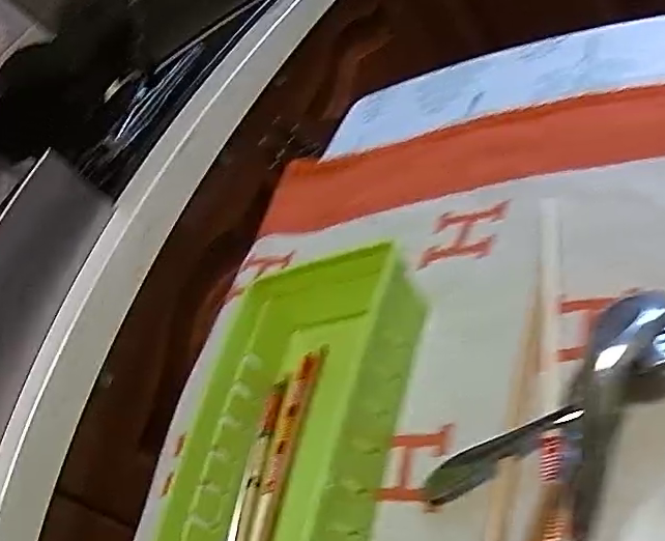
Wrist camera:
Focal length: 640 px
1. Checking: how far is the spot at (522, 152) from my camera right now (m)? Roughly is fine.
0.40 m
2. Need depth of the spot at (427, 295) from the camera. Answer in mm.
362 mm
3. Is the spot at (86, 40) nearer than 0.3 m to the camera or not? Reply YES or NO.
NO
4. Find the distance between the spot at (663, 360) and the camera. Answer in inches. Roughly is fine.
9 in
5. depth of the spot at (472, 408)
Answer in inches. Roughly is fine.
11 in
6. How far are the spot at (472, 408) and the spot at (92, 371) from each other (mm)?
302 mm
